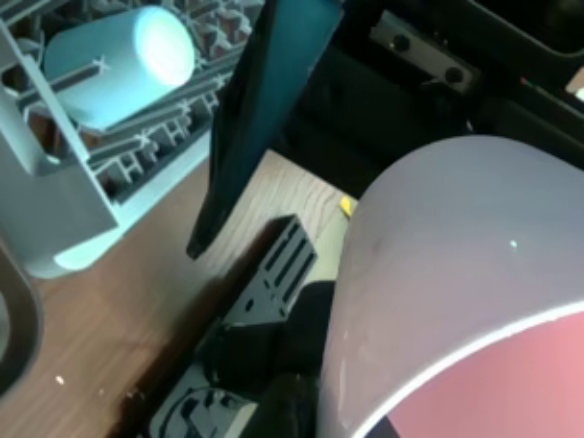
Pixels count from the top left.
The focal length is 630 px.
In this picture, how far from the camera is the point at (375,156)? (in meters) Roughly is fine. Roughly 0.21 meters.
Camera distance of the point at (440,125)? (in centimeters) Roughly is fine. Maybe 21 centimeters.
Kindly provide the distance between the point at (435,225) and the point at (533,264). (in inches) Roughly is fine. I get 1 inch.
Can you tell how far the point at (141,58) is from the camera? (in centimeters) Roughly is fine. I'd say 40 centimeters.
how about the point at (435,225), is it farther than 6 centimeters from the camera Yes.
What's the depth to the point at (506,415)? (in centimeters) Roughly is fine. The point at (506,415) sits about 12 centimeters away.
